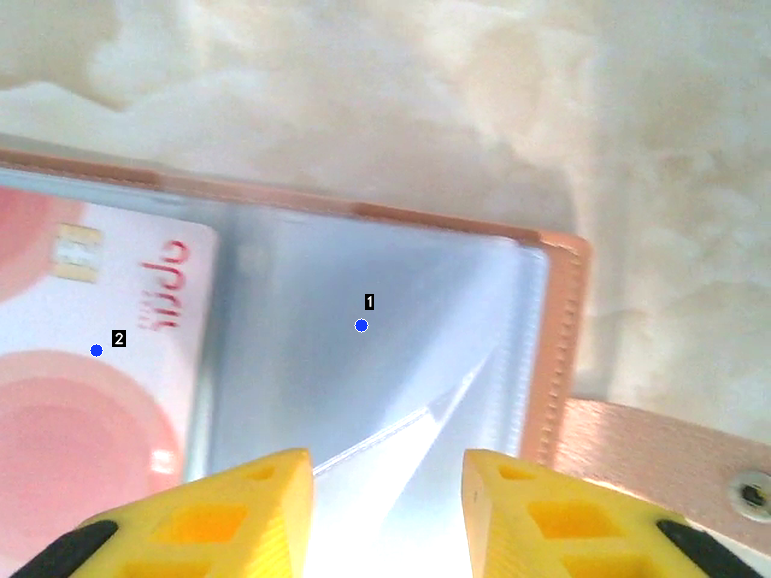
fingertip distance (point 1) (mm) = 32
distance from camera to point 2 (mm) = 98
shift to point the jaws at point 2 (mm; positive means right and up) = (-61, 19)
